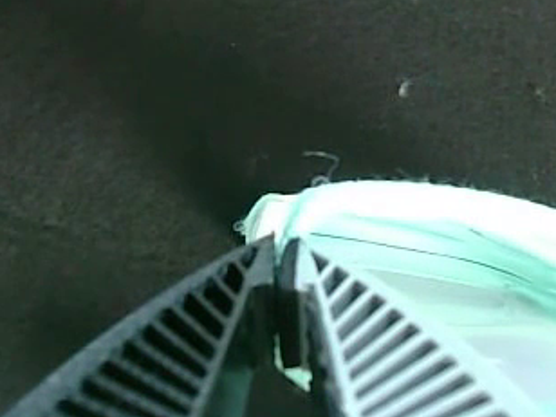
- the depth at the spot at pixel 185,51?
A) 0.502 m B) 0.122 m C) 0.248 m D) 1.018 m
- C
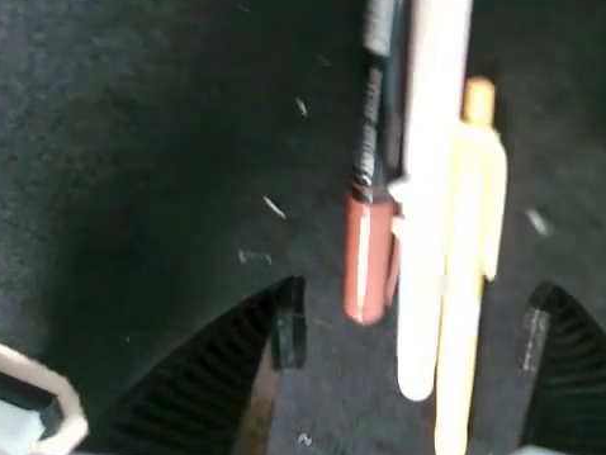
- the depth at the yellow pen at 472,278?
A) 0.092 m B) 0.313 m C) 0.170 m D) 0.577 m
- C
